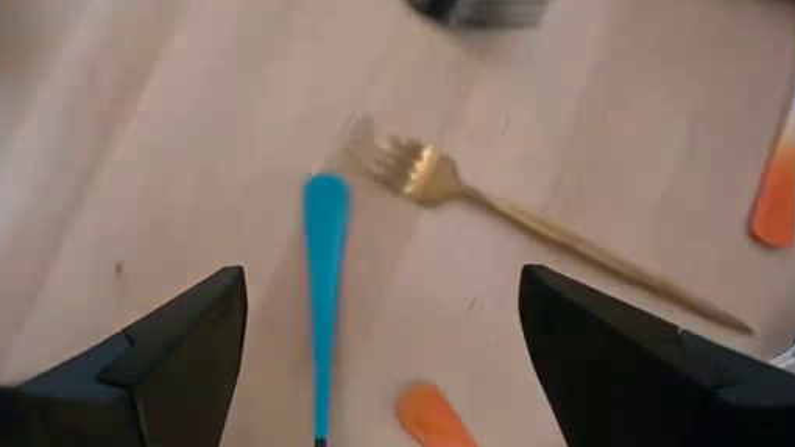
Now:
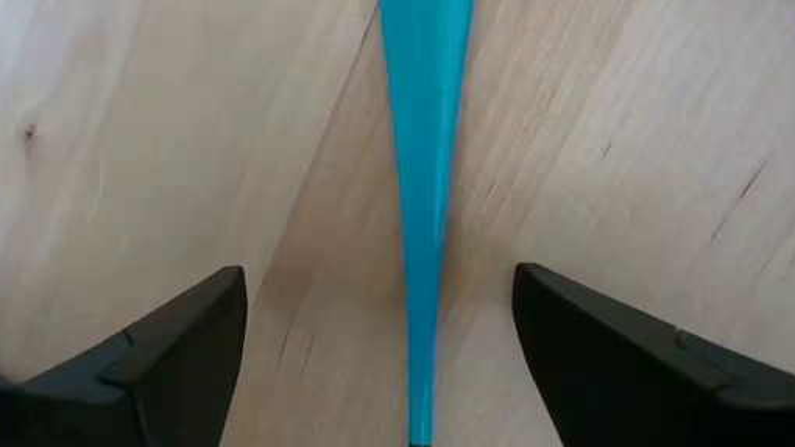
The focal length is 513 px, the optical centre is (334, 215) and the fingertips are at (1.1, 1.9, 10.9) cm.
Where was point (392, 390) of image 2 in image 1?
[305, 407]
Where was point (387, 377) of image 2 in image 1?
[303, 399]
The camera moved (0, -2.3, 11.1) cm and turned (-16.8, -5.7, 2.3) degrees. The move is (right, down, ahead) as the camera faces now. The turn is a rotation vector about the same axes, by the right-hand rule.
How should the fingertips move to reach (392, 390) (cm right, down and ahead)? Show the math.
Same point in image 1: (305, 407)
Lens distortion: small
With the camera's turn undone = (305, 407) rotated by (16.8, 5.7, -2.3) degrees = (361, 248)
Shift in y = 248 − 390 = -142 px
Pixels from centre = 248 − 215 = 33 px
Depth = (focal length × move down − pixels from centre × move ahead) / shift = (513 × (-2.3) − 33 × 11.1) / (-142) = (-1179.9 − 366.3) / (-142) = -1546.2 / (-142) = 10.9 cm
Right of the camera = (x − centre x) × depth / focal length = (392 − 334) × 10.9 / 513 = 1.2 cm
Down from the camera = (y − centre y) × depth / focal length = (390 − 215) × 10.9 / 513 = 3.7 cm
From the fingertips = (right, down, depth) − fingertips = (1.2, 3.7, 10.9) − (1.1, 1.9, 10.9) = (0.1, 1.8, 0.0) cm
Would the fingertips close on that exact spot? maybe
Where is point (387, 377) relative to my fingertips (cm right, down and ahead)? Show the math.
Same point in image 1: (303, 399)
Lens distortion: small
With the camera's turn undone = (303, 399) rotated by (16.8, 5.7, -2.3) degrees = (359, 241)
Shift in y = 241 − 377 = -136 px
Pixels from centre = 241 − 215 = 26 px
Depth = (focal length × move down − pixels from centre × move ahead) / shift = (513 × (-2.3) − 26 × 11.1) / (-136) = (-1179.9 − 288.6) / (-136) = -1468.5 / (-136) = 10.8 cm
Right of the camera = (x − centre x) × depth / focal length = (387 − 334) × 10.8 / 513 = 1.1 cm
Down from the camera = (y − centre y) × depth / focal length = (377 − 215) × 10.8 / 513 = 3.4 cm
From the fingertips = (right, down, depth) − fingertips = (1.1, 3.4, 10.8) − (1.1, 1.9, 10.9) = (0.0, 1.5, -0.1) cm
Would the fingertips close on that exact spot? maybe
